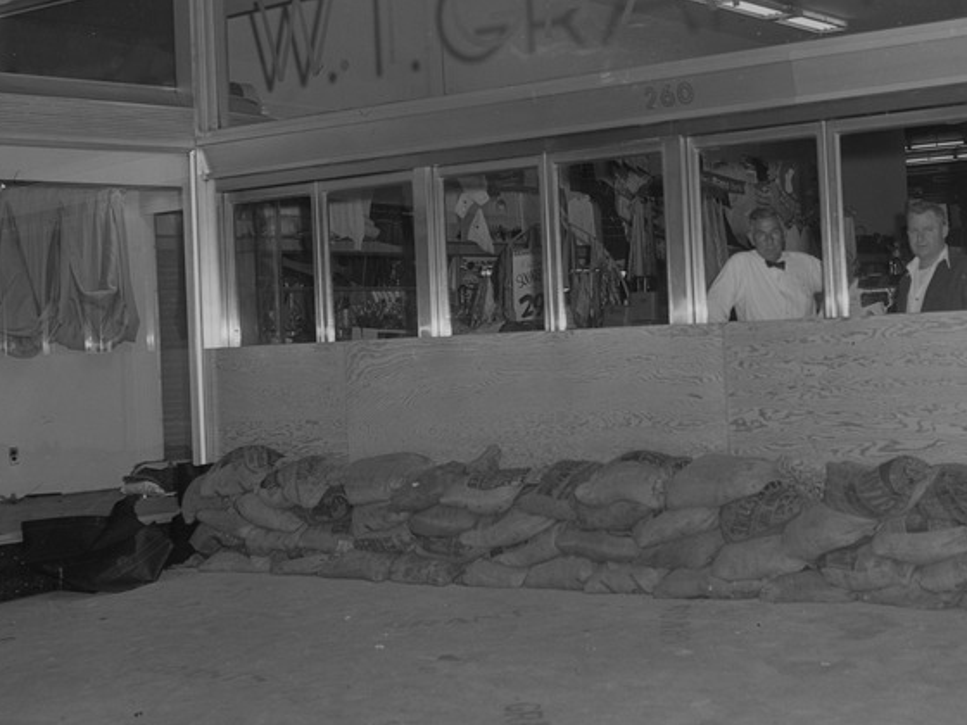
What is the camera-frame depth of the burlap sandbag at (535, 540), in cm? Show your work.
Edge pixels: (496, 556), (558, 555)
Real size parallel to the image plane ≈ 26.9 cm
Size in the image = √((558 - 496)² + (556 - 555)²) = 62 px
Focal length ≈ 1480 px
Distance = focal length · real size / size in the image = 1480 · 26.9 / 62 = 642.1 cm
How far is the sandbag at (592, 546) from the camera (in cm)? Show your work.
Edge pixels: (555, 542), (639, 549)
Real size parallel to the image plane ≈ 35.3 cm
Size in the image = √((639 - 555)² + (549 - 542)²) = 84 px
Distance = focal length · real size / size in the image = 1480 · 35.3 / 84 = 622.0 cm
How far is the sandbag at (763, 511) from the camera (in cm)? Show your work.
Edge pixels: (722, 535), (806, 492)
Real size parallel to the image plane ≈ 37.4 cm
Size in the image = √((806 - 722)² + (535 - 492)²) = 94 px
Distance = focal length · real size / size in the image = 1480 · 37.4 / 94 = 588.9 cm
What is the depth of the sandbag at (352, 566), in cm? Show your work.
Edge pixels: (324, 562), (392, 569)
Real size parallel to the image plane ≈ 32.4 cm
Size in the image = √((392 - 324)² + (569 - 562)²) = 68 px
Distance = focal length · real size / size in the image = 1480 · 32.4 / 68 = 705.2 cm
